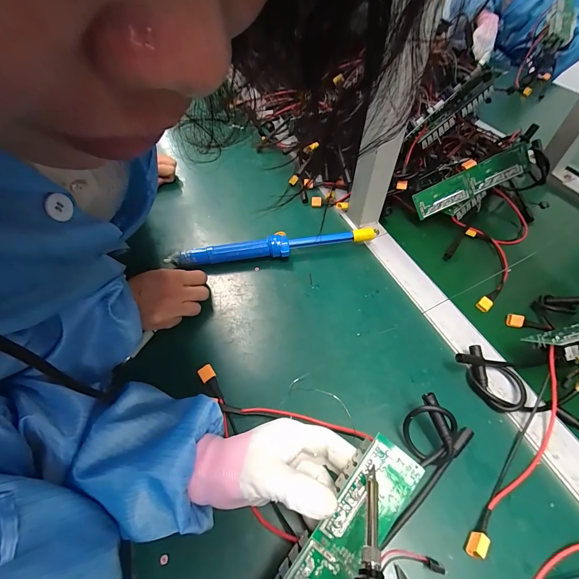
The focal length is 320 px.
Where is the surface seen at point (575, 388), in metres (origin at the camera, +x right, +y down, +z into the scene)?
(0.325, 0.112, 0.360)

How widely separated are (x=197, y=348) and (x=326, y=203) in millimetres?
349

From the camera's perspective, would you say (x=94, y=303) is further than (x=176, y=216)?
No

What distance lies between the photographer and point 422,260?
1.742 feet

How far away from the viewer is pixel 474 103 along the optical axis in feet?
1.770

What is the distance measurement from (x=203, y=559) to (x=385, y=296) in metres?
0.358

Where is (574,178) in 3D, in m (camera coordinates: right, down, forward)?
(0.592, -0.229, 0.656)

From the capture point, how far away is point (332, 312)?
43.4 centimetres

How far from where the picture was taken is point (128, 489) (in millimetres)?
236

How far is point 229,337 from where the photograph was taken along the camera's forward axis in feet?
1.356

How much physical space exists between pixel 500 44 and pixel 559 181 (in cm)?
98.5

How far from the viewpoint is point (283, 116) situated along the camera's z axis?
75.9 centimetres

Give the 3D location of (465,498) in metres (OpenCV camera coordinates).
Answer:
(0.168, 0.199, 0.302)

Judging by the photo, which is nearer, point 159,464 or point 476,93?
point 159,464

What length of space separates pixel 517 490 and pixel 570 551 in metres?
0.051

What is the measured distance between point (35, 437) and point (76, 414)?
0.104 ft

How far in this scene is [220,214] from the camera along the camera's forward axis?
1.842ft

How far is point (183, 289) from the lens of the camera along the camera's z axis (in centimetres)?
40.9

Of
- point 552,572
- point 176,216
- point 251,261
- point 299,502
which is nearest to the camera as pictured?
point 299,502

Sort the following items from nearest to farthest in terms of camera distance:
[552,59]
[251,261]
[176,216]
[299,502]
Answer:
[299,502], [251,261], [176,216], [552,59]

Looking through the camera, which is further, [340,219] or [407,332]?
[340,219]

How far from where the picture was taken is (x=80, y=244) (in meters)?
0.239

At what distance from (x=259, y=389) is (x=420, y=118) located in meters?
0.469
